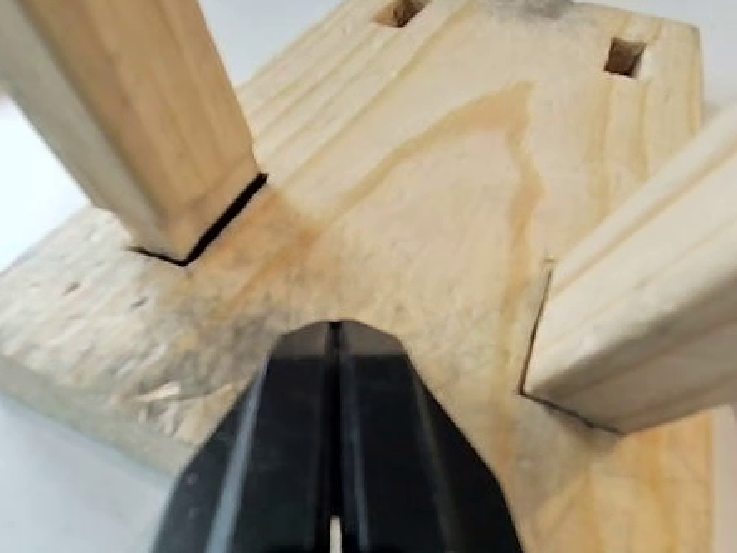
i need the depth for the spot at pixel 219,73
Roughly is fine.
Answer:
approximately 111 mm
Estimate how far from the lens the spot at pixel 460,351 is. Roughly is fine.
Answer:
approximately 103 mm
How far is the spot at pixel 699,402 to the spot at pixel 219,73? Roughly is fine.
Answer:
approximately 109 mm
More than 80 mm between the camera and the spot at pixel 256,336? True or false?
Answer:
true
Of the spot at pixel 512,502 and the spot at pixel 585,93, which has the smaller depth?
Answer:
the spot at pixel 512,502
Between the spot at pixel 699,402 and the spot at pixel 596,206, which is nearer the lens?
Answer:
the spot at pixel 699,402
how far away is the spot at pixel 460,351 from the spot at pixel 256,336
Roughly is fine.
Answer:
approximately 42 mm
